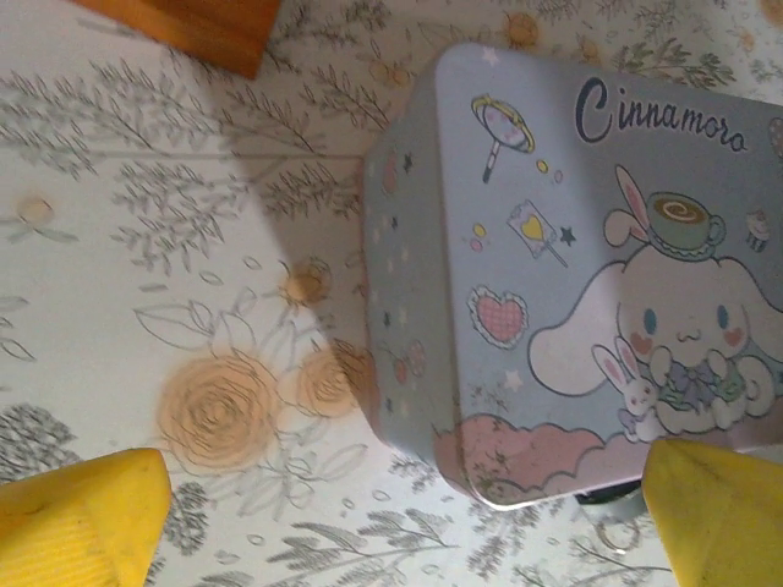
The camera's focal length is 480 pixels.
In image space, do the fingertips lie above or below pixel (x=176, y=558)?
Above
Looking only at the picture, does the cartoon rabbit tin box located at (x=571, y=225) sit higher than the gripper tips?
Yes
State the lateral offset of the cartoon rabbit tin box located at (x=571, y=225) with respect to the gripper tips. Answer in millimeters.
Right 50 mm
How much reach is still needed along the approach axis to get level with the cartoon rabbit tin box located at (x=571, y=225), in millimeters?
Approximately 67 mm
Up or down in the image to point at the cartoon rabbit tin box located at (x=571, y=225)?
Up
